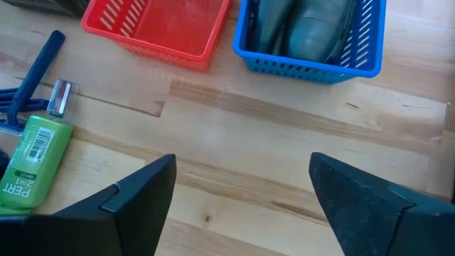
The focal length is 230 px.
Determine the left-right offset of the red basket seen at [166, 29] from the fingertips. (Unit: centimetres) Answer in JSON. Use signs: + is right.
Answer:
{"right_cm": -7.6}
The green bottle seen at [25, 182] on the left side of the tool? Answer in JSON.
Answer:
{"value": true}
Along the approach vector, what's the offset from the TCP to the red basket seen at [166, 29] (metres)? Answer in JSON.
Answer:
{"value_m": 0.174}
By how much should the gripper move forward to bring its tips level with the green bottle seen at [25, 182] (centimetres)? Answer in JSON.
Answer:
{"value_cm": 7.7}
